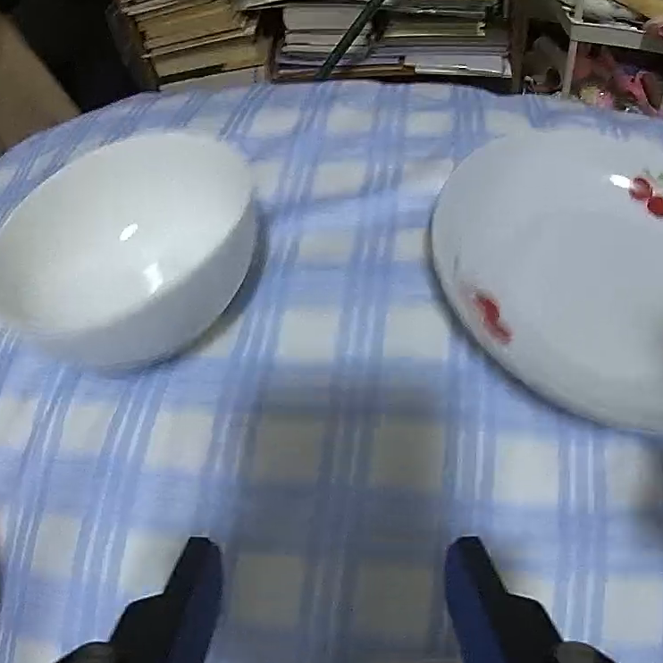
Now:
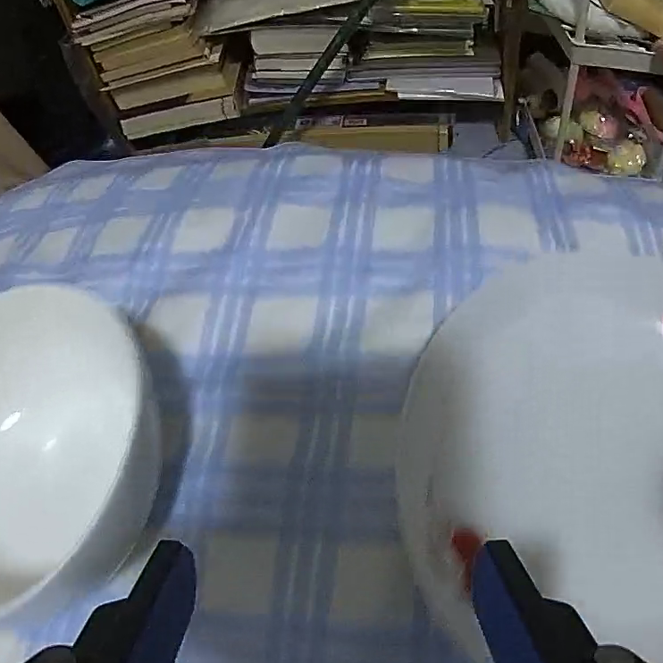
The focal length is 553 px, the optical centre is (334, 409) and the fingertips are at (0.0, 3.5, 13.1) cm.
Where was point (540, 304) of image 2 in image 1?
[527, 159]
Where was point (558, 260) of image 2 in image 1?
[540, 134]
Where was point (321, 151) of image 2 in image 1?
[361, 80]
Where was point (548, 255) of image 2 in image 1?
[536, 132]
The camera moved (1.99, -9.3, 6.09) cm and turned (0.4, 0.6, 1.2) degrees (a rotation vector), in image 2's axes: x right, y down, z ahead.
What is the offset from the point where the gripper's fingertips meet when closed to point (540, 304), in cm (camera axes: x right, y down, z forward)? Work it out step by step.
In image 1: (527, 159)
Lens distortion: too large to triangulate
Depth ≈ 21.8 cm
Right of the camera ≈ 8.6 cm
Down from the camera ≈ -4.4 cm
Offset = (right, down, depth) - fingertips = (8.6, -4.4, 21.8) - (0.0, 3.5, 13.1) = (8.6, -7.9, 8.7) cm
Is that point where the fingertips would close? no
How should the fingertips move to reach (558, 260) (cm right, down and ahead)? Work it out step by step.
In image 1: (540, 134)
Lens distortion: too large to triangulate
Depth ≈ 21.1 cm
Right of the camera ≈ 9.3 cm
Down from the camera ≈ -6.2 cm
Offset = (right, down, depth) - fingertips = (9.3, -6.2, 21.1) - (0.0, 3.5, 13.1) = (9.3, -9.7, 8.0) cm
Is that point where the fingertips would close? no
